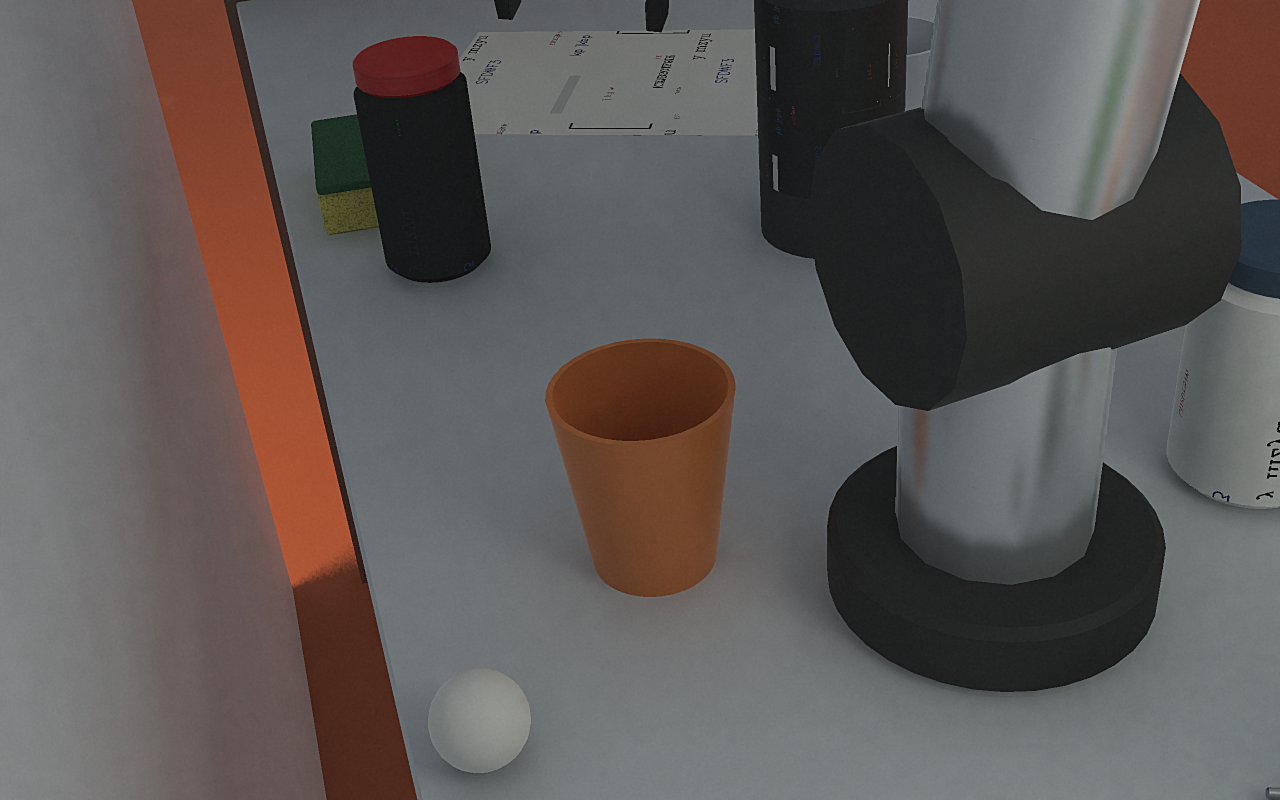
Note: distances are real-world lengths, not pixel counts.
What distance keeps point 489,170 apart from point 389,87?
20.6cm

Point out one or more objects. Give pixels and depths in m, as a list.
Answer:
- ball (479,720): 0.556 m
- cup (646,483): 0.609 m

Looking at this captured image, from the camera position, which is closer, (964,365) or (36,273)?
(964,365)

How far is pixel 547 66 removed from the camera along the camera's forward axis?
3.913 feet

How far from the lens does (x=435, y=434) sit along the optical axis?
77.4 centimetres

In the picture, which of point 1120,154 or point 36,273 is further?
point 36,273

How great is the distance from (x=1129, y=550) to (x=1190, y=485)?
0.097m

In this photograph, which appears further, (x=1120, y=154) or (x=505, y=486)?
(x=505, y=486)

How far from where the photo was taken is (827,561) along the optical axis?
64.9 centimetres

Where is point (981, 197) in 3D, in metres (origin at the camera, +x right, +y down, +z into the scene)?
(0.113, -0.067, 0.489)

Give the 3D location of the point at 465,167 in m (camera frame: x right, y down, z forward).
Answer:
(-0.104, -0.138, 0.876)

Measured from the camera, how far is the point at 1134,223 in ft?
1.656

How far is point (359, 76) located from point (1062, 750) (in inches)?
20.92

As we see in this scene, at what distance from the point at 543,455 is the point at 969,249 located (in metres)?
0.319

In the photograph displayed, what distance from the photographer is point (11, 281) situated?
499mm

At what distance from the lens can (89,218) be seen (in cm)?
73.2

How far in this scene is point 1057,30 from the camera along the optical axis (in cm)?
45.1

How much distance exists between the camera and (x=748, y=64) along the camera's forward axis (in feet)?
3.820
